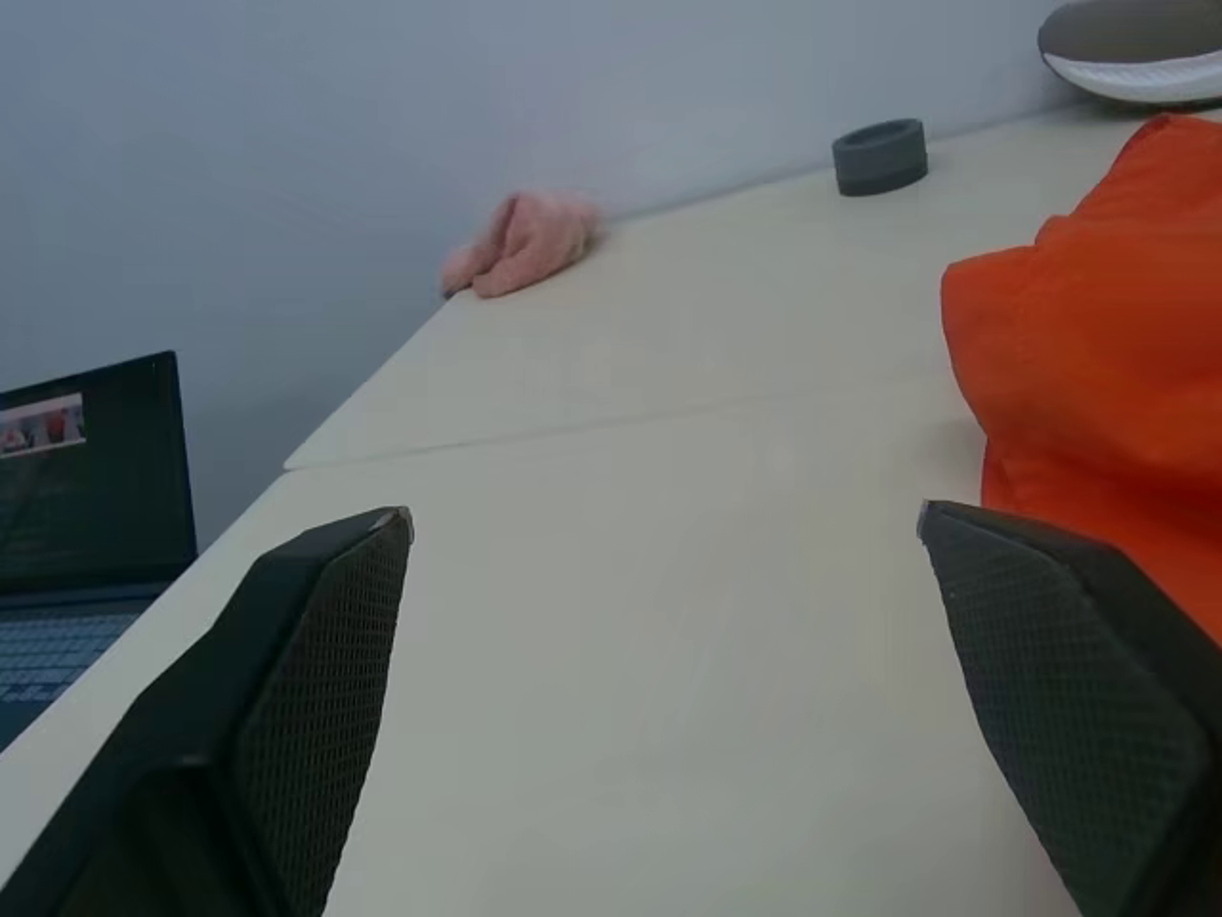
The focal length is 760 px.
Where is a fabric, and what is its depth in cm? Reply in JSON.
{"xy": [541, 234], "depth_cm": 62.5}
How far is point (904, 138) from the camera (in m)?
0.521
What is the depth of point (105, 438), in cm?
77.7
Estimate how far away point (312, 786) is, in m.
0.069
